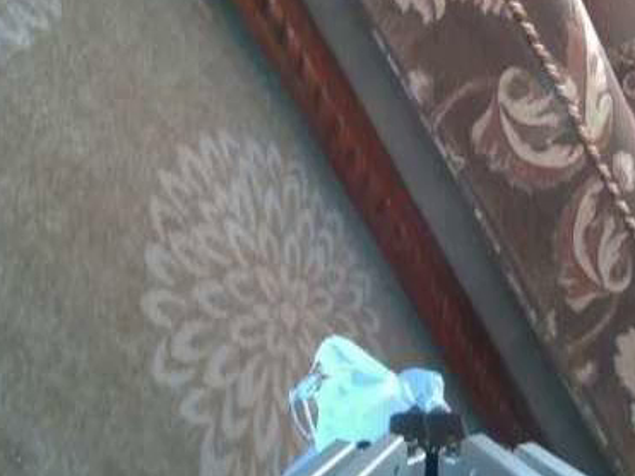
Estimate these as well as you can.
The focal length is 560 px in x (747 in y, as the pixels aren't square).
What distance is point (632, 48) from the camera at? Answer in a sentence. From the lens, point (632, 48) is about 118.0cm away.
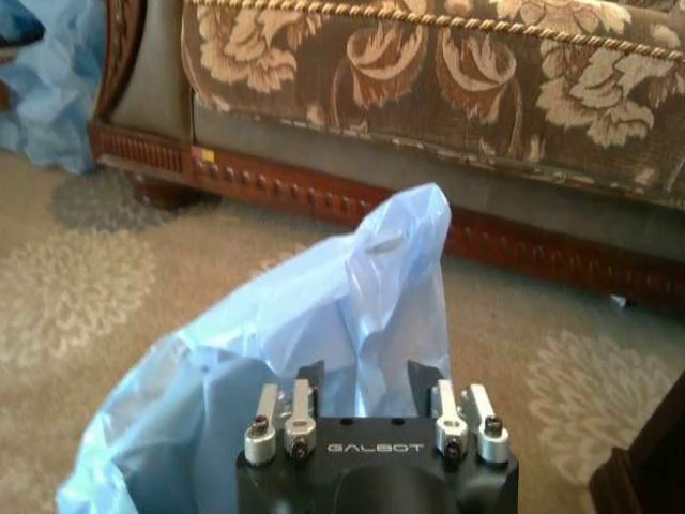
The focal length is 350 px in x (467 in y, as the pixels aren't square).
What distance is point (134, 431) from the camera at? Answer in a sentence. From the lens, point (134, 431) is about 20.8cm away.
